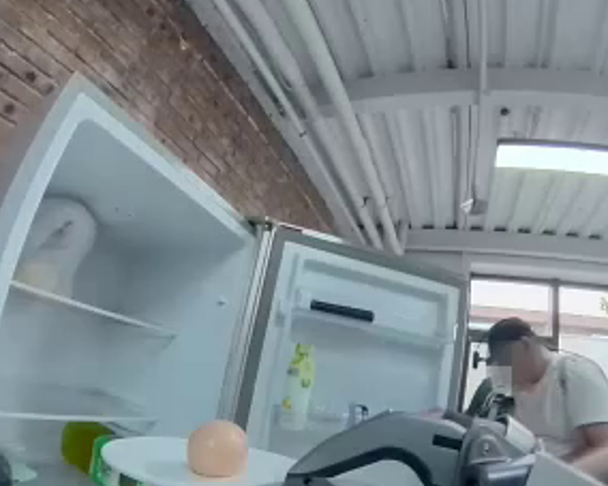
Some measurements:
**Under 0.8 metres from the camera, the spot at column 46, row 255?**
Yes

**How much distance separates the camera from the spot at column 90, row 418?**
0.5 metres

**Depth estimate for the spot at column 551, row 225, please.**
2.9 metres

